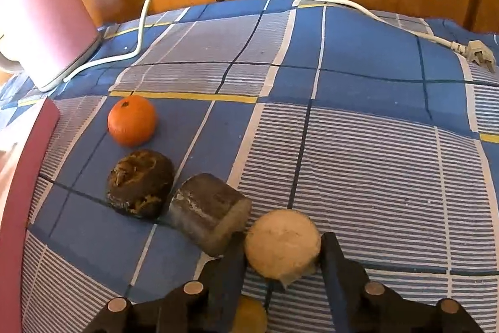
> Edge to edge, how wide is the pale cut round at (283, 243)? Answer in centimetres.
3.3 centimetres
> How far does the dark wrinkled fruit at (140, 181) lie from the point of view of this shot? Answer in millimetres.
134 millimetres
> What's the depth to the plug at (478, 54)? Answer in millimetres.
195 millimetres
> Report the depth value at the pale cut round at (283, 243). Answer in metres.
0.106 metres
